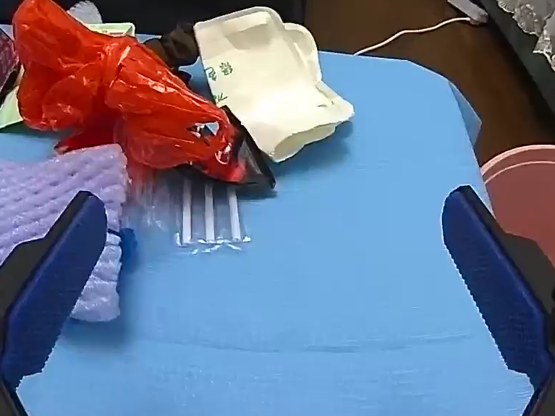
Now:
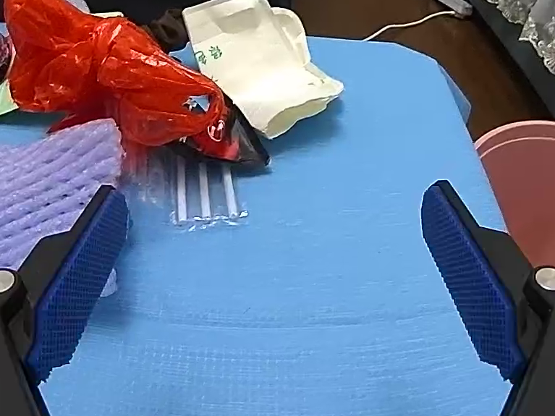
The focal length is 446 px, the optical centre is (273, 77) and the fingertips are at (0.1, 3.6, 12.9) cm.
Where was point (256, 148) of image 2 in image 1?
[263, 171]
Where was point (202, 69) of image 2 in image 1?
[212, 85]
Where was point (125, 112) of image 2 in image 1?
[132, 135]
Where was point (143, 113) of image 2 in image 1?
[150, 137]
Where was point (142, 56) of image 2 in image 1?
[149, 82]
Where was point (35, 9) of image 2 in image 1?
[44, 30]
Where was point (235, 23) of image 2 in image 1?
[247, 39]
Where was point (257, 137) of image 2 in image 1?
[264, 160]
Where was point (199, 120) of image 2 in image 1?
[205, 145]
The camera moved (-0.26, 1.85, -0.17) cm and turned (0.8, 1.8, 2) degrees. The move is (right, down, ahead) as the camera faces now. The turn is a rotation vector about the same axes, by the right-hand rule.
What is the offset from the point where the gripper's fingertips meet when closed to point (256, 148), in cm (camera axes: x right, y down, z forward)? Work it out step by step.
Match in image 1: (263, 171)
Lens distortion: small
Corrected for the turn = (263, 171) rotated by (-0.8, -1.8, -2) degrees = (252, 178)
Shift in y = 178 − 148 = 30 px
Pixels from centre = 178 − 77 = 101 px
Depth = (focal length × move down − pixels from centre × move ahead) ÷ shift = (446 × 1.85 − 101 × (-0.17)) ÷ 30 = (825.1 − (-17.17)) ÷ 30 = 842.27 ÷ 30 = 28.1 cm
Right of the camera = (x − centre x) × depth ÷ focal length = (256 − 273) × 28.1 ÷ 446 = -1.1 cm
Down from the camera = (y − centre y) × depth ÷ focal length = (148 − 77) × 28.1 ÷ 446 = 4.5 cm
Offset = (right, down, depth) − fingertips = (-1.1, 4.5, 28.1) − (0.1, 3.6, 12.9) = (-1.2, 0.9, 15.2) cm
Between the fingers? no
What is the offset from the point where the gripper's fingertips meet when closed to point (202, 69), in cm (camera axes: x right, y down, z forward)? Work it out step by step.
Match in image 1: (212, 85)
Lens distortion: small
Corrected for the turn = (212, 85) rotated by (-0.8, -1.8, -2) degrees = (198, 94)
Shift in y = 94 − 69 = 25 px
Pixels from centre = 94 − 77 = 17 px
Depth = (focal length × move down − pixels from centre × move ahead) ÷ shift = (446 × 1.85 − 17 × (-0.17)) ÷ 25 = (825.1 − (-2.89)) ÷ 25 = 827.99 ÷ 25 = 33.1 cm
Right of the camera = (x − centre x) × depth ÷ focal length = (202 − 273) × 33.1 ÷ 446 = -5.3 cm
Down from the camera = (y − centre y) × depth ÷ focal length = (69 − 77) × 33.1 ÷ 446 = -0.6 cm
Offset = (right, down, depth) − fingertips = (-5.3, -0.6, 33.1) − (0.1, 3.6, 12.9) = (-5.4, -4.2, 20.2) cm
Between the fingers? no
